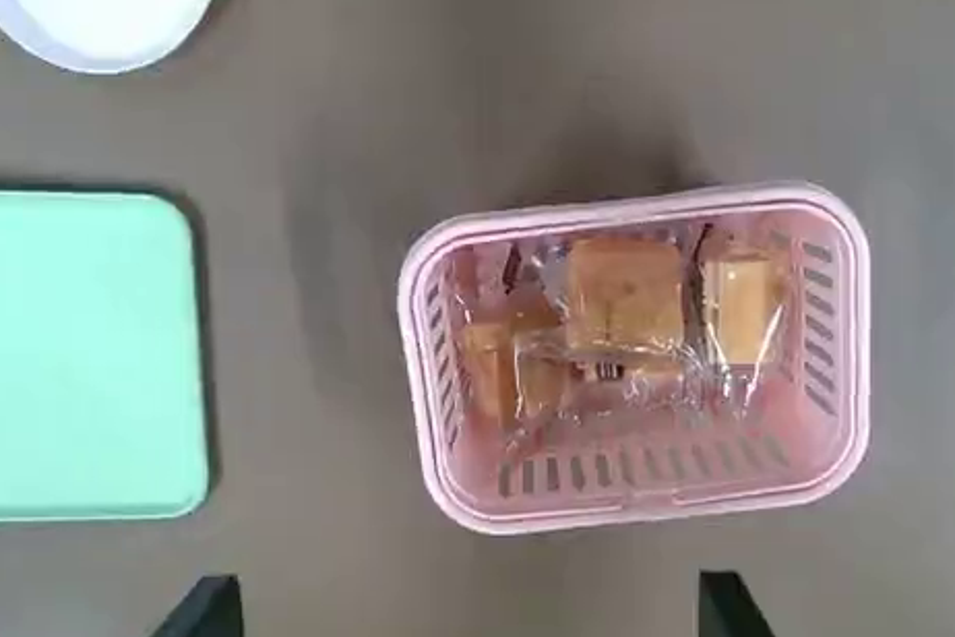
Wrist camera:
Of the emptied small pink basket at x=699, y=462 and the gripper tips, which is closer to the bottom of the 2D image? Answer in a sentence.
The gripper tips are closer to the bottom edge than the emptied small pink basket at x=699, y=462.

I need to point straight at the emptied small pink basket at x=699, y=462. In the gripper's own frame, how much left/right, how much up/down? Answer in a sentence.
The alignment correction needed for the emptied small pink basket at x=699, y=462 in gripper coordinates is 0.126 metres right and 0.098 metres down.

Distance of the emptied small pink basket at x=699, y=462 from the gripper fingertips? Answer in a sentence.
Measured at the fingertips, my distance to the emptied small pink basket is 0.403 metres.

